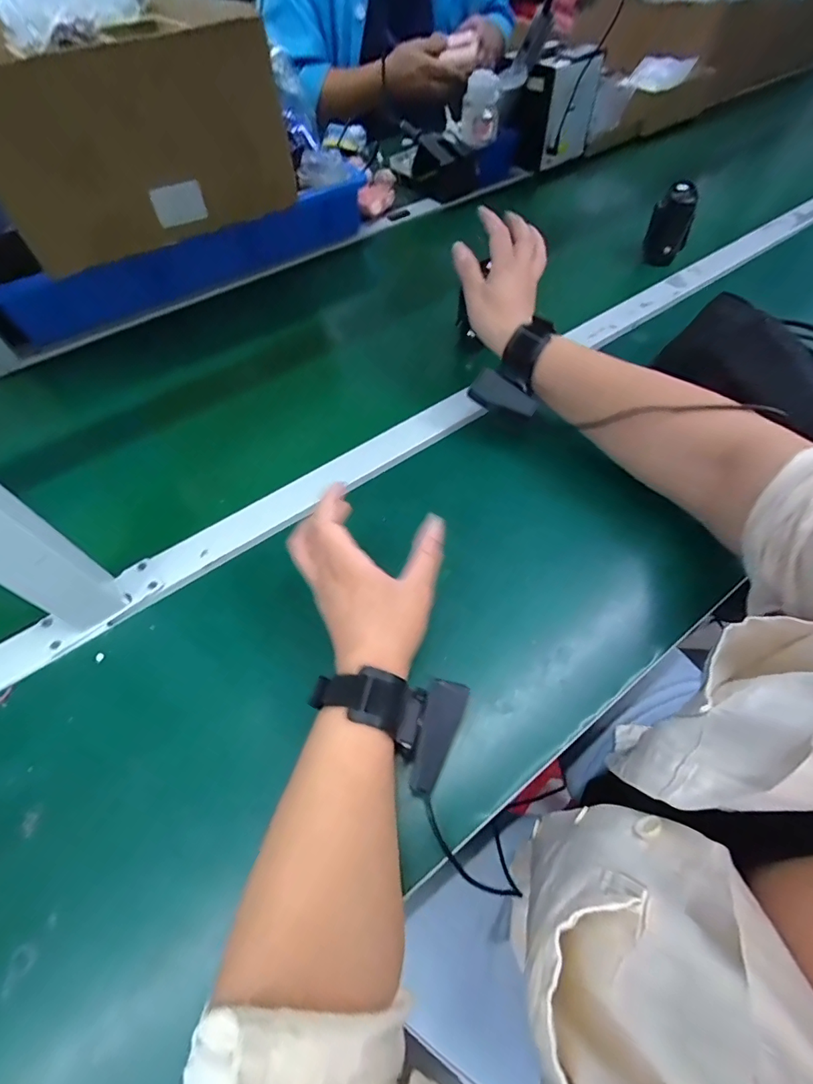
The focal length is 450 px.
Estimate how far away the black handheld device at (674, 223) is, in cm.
65.7
